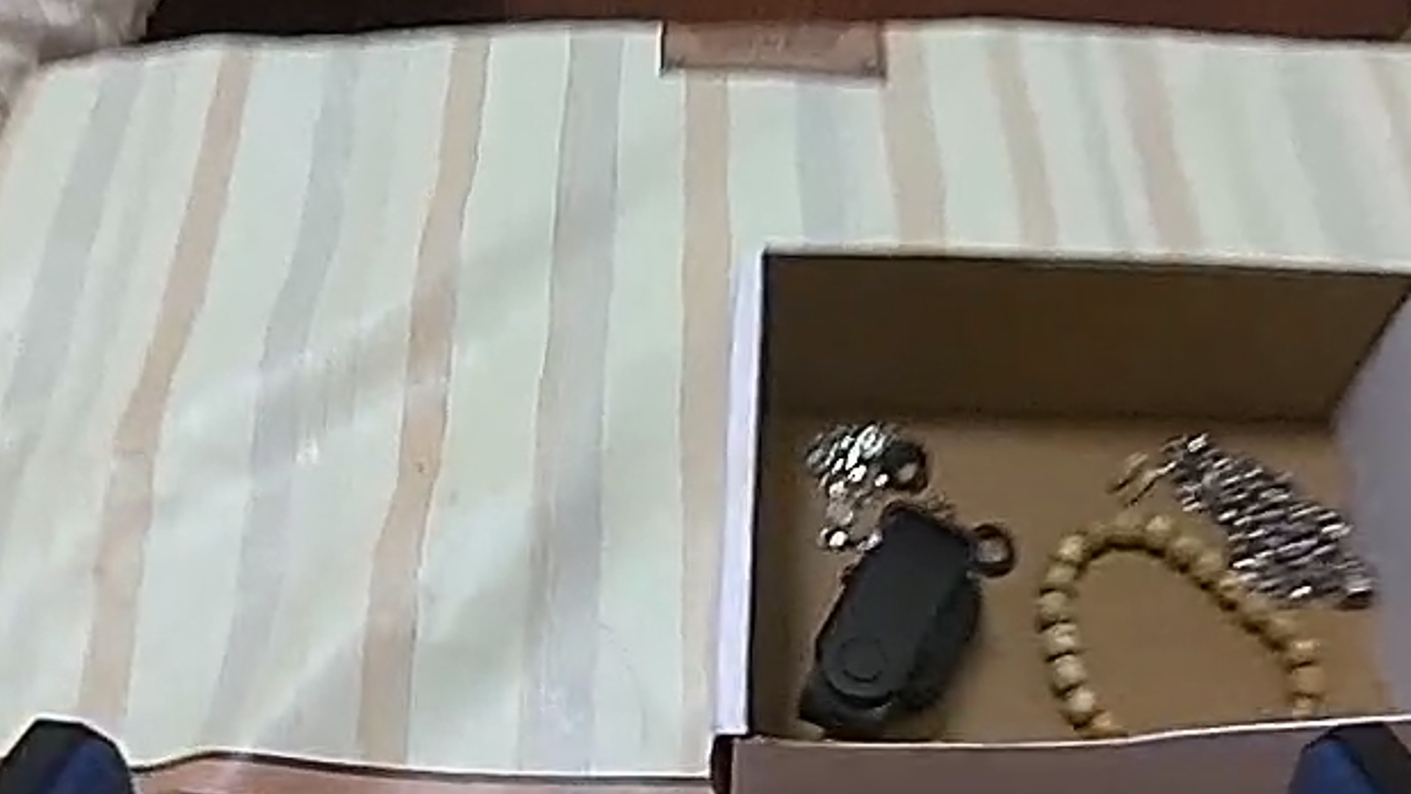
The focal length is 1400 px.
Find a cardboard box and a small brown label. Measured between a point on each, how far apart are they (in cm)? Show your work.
Cardboard box: at (1038, 373), depth ≈ 35.8 cm
Small brown label: at (696, 44), depth ≈ 45.7 cm
Difference across the image ≈ 13.8 cm
Depth difference = 45.7 - 35.8 = 9.9 cm
Straight-line distance = √(difference across the image² + depth difference²) = √(13.8² + 9.9²) = 17.0 cm
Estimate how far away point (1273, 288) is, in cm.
32.5
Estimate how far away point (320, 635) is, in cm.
34.0
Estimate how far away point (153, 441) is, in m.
0.372
